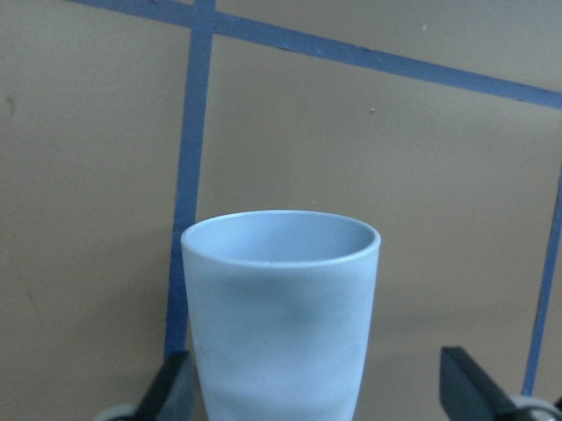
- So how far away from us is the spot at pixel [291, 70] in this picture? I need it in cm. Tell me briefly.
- The range from the camera to the spot at pixel [291, 70] is 21.0 centimetres.
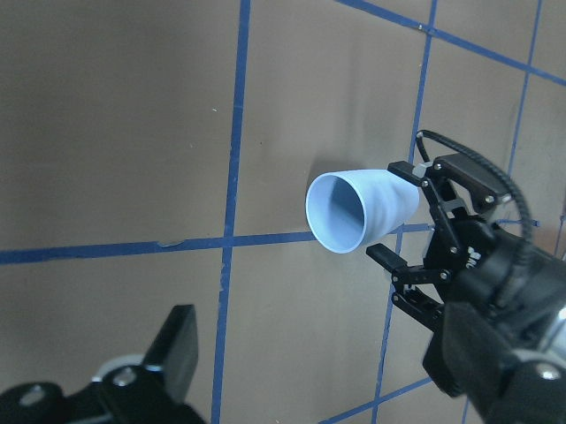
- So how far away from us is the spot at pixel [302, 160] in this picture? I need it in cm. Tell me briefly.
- The range from the camera to the spot at pixel [302, 160] is 40.6 centimetres.
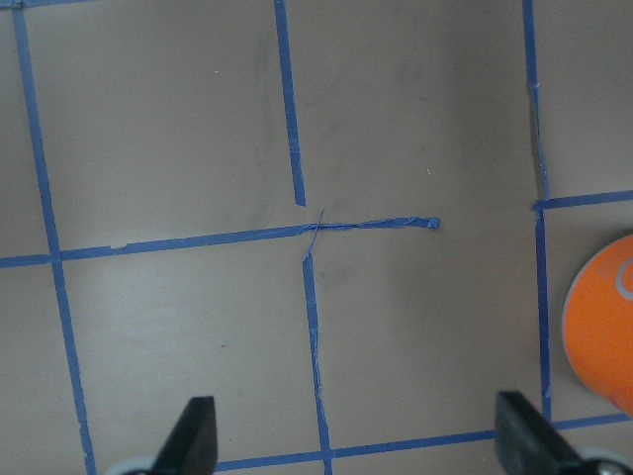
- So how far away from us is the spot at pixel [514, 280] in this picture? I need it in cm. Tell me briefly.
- The range from the camera to the spot at pixel [514, 280] is 46.9 centimetres.
